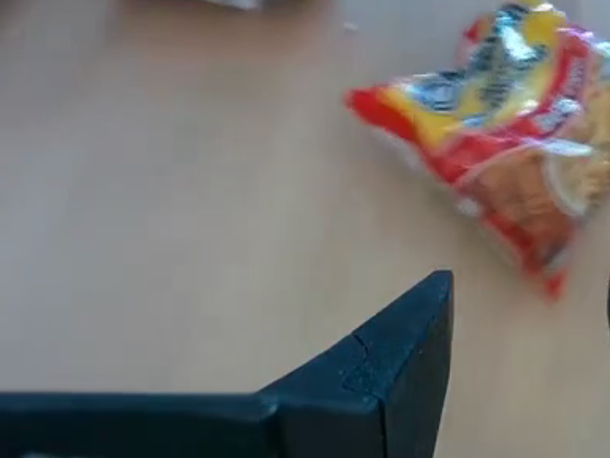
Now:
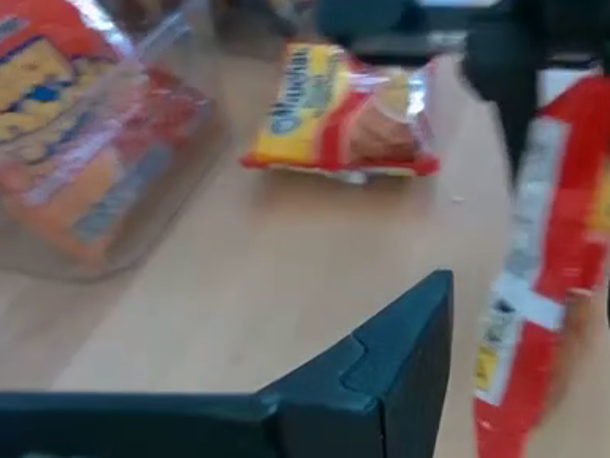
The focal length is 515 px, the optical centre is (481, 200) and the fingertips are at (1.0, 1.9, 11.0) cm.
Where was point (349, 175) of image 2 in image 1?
out of view
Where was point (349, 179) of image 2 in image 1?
[232, 2]
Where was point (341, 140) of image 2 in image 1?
out of view
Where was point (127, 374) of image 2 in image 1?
out of view
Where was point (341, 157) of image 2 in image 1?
out of view
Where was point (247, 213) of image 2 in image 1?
[90, 43]
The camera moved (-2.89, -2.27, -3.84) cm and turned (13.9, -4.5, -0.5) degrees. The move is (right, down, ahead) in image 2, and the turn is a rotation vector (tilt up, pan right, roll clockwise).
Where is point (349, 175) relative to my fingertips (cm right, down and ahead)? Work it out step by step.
In image 1: out of view, so can't triangulate
Estimated depth ≈ 32.5 cm
Right of the camera = (x − centre x) × depth / focal length = (349 − 481) × 32.5 / 515 = -8.3 cm
Down from the camera = (y − centre y) × depth / focal length = (175 − 200) × 32.5 / 515 = -1.6 cm
From the fingertips = (right, down, depth) − fingertips = (-8.3, -1.6, 32.5) − (1.0, 1.9, 11.0) = (-9.3, -3.5, 21.5) cm
Between the fingers? no
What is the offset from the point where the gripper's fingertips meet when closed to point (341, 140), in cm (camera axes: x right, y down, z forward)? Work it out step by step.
In image 1: out of view, so can't triangulate
Estimated depth ≈ 32.3 cm
Right of the camera = (x − centre x) × depth / focal length = (341 − 481) × 32.3 / 515 = -8.8 cm
Down from the camera = (y − centre y) × depth / focal length = (140 − 200) × 32.3 / 515 = -3.8 cm
From the fingertips = (right, down, depth) − fingertips = (-8.8, -3.8, 32.3) − (1.0, 1.9, 11.0) = (-9.8, -5.7, 21.3) cm
Between the fingers? no
